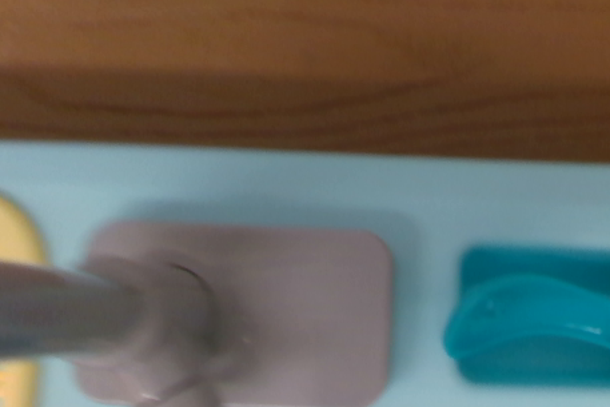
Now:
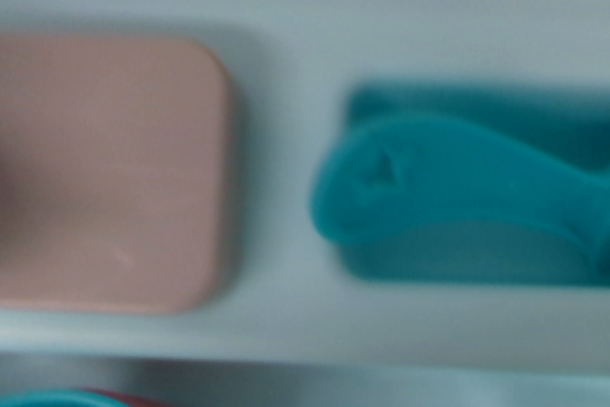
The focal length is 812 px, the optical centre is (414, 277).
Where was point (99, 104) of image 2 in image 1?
[309, 276]
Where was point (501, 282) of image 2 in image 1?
[565, 379]
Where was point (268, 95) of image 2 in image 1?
[410, 259]
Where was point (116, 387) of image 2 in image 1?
out of view
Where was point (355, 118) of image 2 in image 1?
[466, 270]
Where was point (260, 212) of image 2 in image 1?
[405, 338]
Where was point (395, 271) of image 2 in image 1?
[492, 374]
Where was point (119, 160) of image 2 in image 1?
[322, 312]
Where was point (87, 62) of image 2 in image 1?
[301, 248]
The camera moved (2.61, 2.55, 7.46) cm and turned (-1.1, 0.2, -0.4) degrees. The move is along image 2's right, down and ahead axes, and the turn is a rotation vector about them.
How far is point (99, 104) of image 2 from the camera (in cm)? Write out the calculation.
Same point in image 1: (309, 276)
Lens distortion: small
Corrected for the turn = (309, 276) rotated by (1.1, -0.2, 0.4) degrees = (306, 260)
Disparity in x = 306 - 99 = 207 px
Pixels from centre = 306 - 414 = -108 px
Depth = (focal length × move right - pixels from centre × move ahead) / disparity = (812 × 2.61 - (-108) × 7.46) / 207 = (2119.32 - (-805.68)) / 207 = 2925 / 207 = 14.1 cm
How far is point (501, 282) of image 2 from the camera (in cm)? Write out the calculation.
Same point in image 1: (565, 379)
Lens distortion: small
Corrected for the turn = (565, 379) rotated by (1.1, -0.2, 0.4) degrees = (561, 364)
Disparity in y = 364 - 282 = 82 px
Pixels from centre = 364 - 277 = 87 px
Depth = (focal length × move down - pixels from centre × move ahead) / disparity = (812 × 2.55 - 87 × 7.46) / 82 = (2070.6 - 649.02) / 82 = 1421.58 / 82 = 17.3 cm
